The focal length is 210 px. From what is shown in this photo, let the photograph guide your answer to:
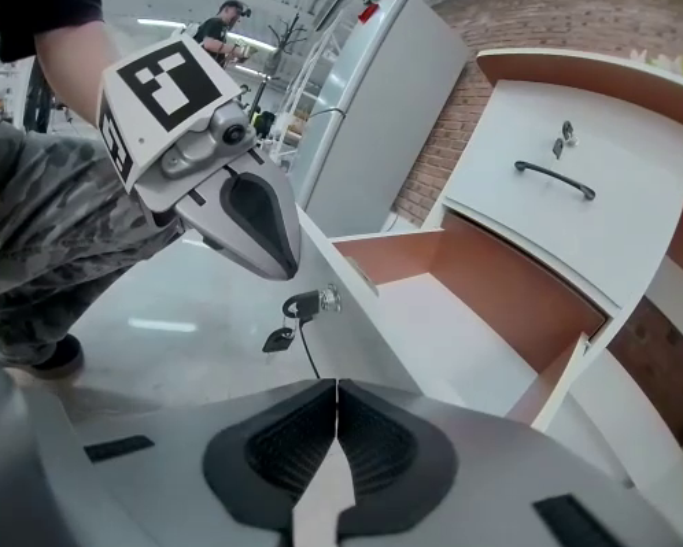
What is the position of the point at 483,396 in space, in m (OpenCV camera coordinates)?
(0.189, 0.163, 0.220)

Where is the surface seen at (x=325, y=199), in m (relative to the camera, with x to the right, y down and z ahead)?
(-0.084, -0.397, 1.076)

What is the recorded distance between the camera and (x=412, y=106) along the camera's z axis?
915 millimetres

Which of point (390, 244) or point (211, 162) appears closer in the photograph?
point (211, 162)

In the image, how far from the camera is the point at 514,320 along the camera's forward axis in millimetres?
269

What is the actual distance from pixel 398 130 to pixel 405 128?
48 millimetres

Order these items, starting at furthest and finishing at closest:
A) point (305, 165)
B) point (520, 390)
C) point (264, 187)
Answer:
point (305, 165)
point (520, 390)
point (264, 187)

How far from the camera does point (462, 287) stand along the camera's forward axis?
1.180 feet

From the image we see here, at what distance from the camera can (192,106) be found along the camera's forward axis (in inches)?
3.82

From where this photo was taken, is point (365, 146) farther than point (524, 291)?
Yes

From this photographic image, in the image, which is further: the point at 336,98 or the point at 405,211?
the point at 405,211

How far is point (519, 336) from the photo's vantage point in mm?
264

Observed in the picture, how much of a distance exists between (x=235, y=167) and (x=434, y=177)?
120.0 centimetres

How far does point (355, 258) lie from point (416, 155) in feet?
3.662

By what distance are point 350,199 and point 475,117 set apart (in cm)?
84.3

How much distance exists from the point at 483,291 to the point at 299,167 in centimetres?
113.3

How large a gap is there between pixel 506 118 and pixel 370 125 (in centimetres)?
84.9

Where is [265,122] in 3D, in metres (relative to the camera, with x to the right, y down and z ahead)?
(-1.680, -3.361, 3.892)

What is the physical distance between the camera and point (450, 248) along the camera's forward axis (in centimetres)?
36.5

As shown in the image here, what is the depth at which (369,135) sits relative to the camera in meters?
0.947

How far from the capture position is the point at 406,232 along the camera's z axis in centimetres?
33.8

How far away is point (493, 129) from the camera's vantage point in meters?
0.260

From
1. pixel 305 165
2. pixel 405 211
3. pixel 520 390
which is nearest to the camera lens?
pixel 520 390
